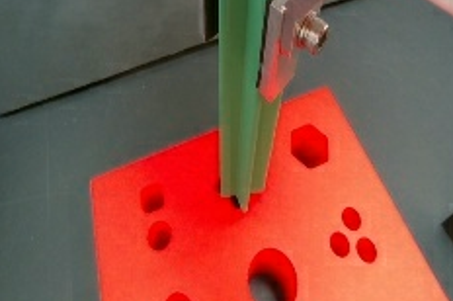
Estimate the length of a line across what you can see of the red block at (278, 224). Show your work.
Actual size ~ 24.4 cm
Edge pixels: (94, 224), (405, 224)
Size in pixels = 405 - 94 = 311 px
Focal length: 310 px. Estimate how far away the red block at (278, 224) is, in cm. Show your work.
Distance from the camera = focal length * actual size / size in pixels = 310 * 24.4 / 311 = 24.3 cm
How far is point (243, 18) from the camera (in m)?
0.134
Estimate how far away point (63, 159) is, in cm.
32.1
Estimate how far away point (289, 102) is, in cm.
30.0
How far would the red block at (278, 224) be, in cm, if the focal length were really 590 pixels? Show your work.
Distance from the camera = focal length * actual size / size in pixels = 590 * 24.4 / 311 = 46.3 cm
